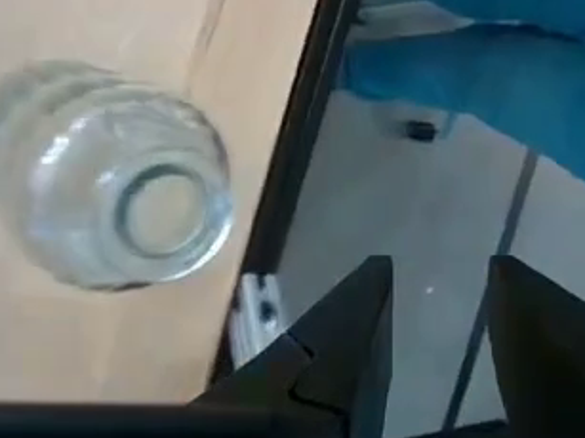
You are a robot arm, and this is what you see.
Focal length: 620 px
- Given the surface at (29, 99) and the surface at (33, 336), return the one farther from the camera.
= surface at (33, 336)
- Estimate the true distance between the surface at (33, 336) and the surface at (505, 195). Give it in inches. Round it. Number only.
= 58
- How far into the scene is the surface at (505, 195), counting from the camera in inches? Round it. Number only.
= 61
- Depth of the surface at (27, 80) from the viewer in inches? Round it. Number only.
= 9
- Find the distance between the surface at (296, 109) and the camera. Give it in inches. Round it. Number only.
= 11
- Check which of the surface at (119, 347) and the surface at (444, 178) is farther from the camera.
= surface at (444, 178)
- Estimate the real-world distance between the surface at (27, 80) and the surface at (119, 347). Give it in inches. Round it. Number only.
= 5
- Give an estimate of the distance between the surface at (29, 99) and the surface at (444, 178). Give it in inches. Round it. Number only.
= 50
